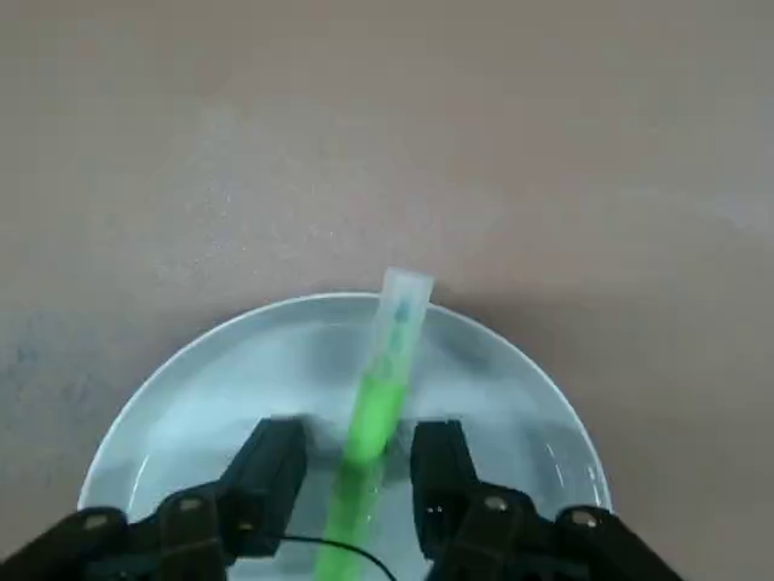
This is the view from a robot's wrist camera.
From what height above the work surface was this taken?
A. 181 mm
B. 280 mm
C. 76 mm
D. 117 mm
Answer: A. 181 mm
